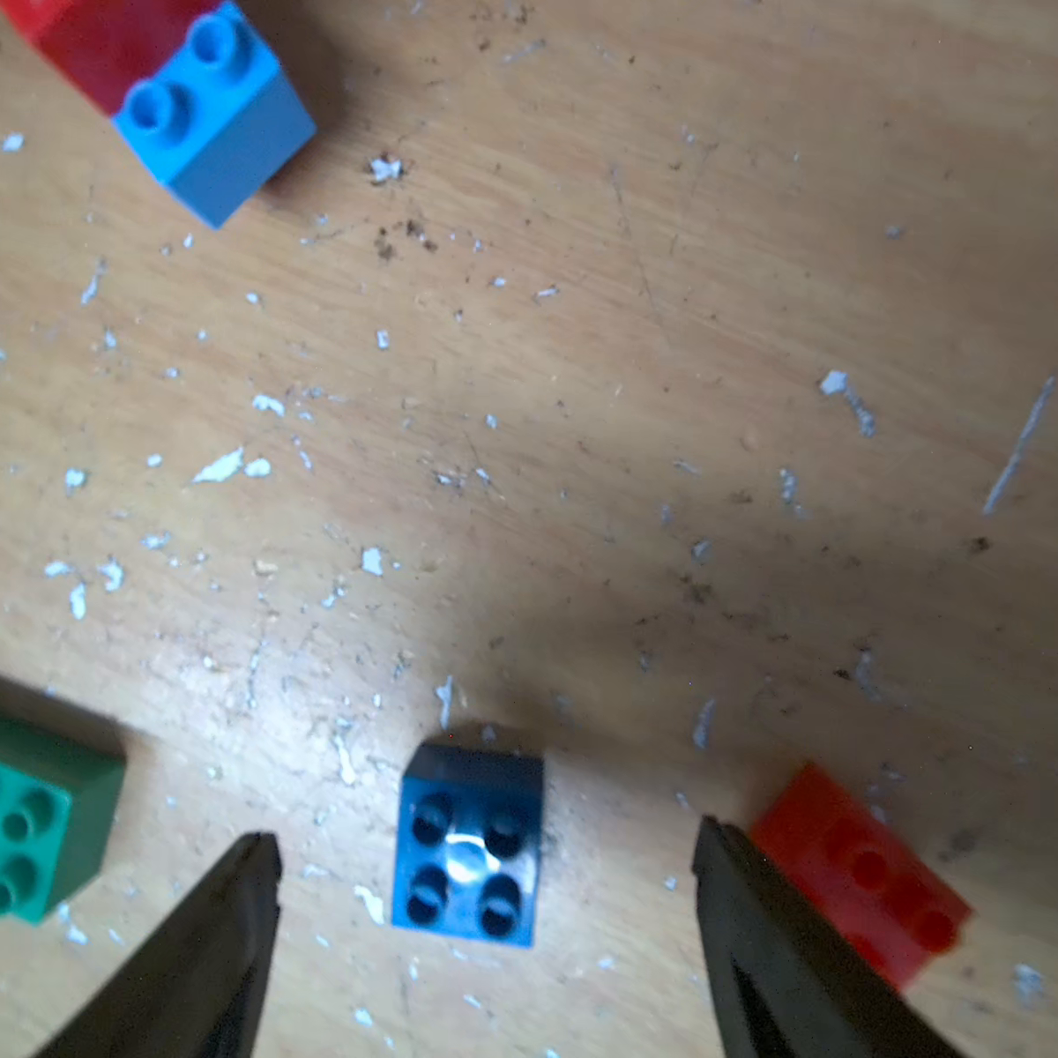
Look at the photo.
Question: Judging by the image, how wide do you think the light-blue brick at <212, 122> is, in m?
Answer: 0.031m

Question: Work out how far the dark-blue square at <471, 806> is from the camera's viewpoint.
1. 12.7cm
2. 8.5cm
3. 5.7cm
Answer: 1.

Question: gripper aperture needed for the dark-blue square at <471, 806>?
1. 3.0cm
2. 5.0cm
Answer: 1.

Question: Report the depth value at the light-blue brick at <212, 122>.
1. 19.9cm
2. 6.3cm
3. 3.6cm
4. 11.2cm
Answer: 4.

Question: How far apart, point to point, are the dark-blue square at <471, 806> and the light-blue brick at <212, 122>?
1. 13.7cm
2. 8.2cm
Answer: 1.

